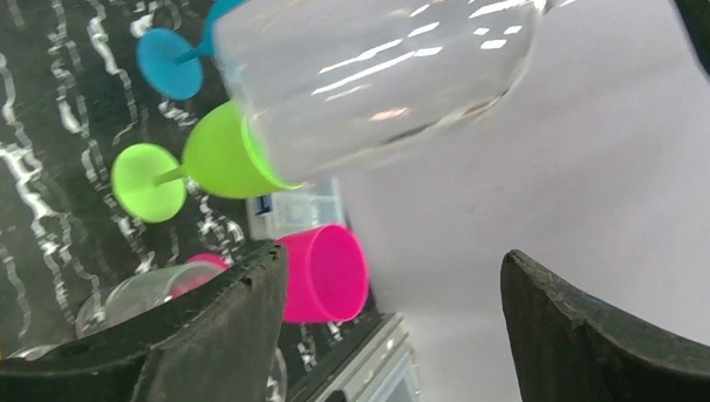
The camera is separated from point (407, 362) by 81.1 centimetres.
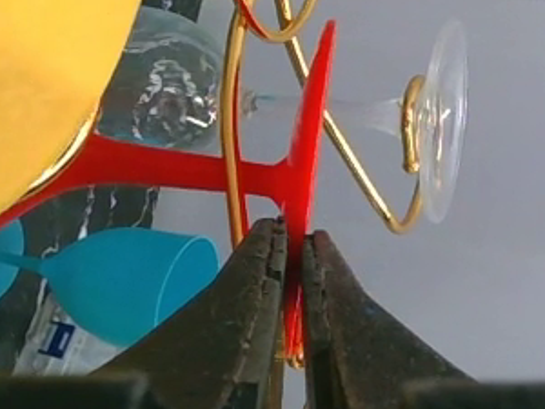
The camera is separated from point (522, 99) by 70.9 centimetres.
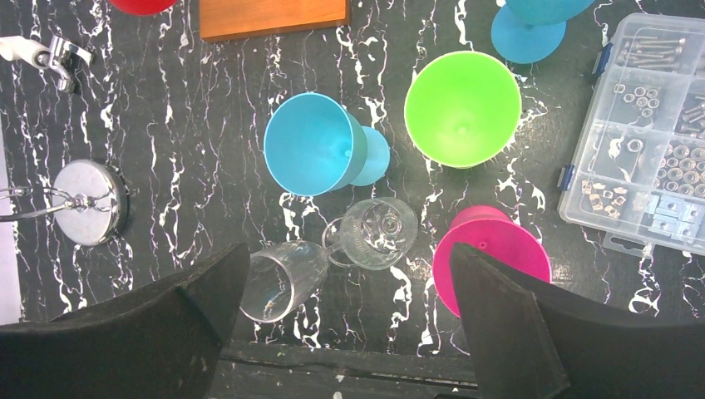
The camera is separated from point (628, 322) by 6.3 centimetres.
